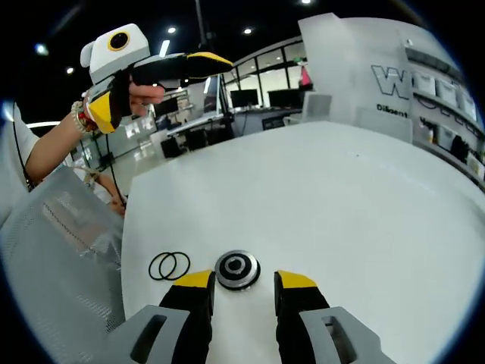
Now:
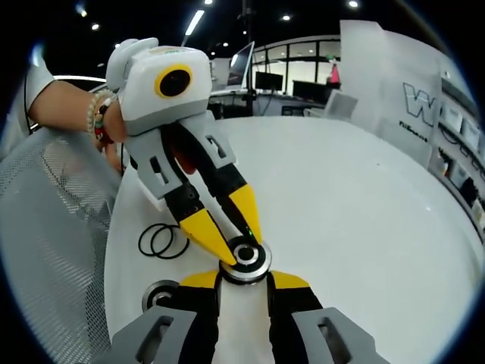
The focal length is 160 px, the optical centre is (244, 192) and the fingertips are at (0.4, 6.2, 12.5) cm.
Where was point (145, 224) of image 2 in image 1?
[153, 255]
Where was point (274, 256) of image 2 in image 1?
[263, 262]
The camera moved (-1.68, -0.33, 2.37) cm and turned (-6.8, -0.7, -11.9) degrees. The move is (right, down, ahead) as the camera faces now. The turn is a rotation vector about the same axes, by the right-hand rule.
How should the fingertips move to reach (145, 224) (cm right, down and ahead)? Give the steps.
Same point in image 1: (153, 255)
Lens distortion: too large to triangulate
Depth ~ 16.0 cm
Right of the camera ~ -11.6 cm
Down from the camera ~ 3.8 cm
Offset = (right, down, depth) - fingertips = (-11.6, 3.8, 16.0) - (0.4, 6.2, 12.5) = (-12.0, -2.4, 3.5) cm
If I closed now, would that point be between the fingertips? no
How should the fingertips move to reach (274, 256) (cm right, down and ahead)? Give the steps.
Same point in image 1: (263, 262)
Lens distortion: too large to triangulate
Depth ~ 13.8 cm
Right of the camera ~ 2.8 cm
Down from the camera ~ 5.9 cm
Offset = (right, down, depth) - fingertips = (2.8, 5.9, 13.8) - (0.4, 6.2, 12.5) = (2.4, -0.3, 1.3) cm
If I closed now, would that point be between the fingertips? maybe
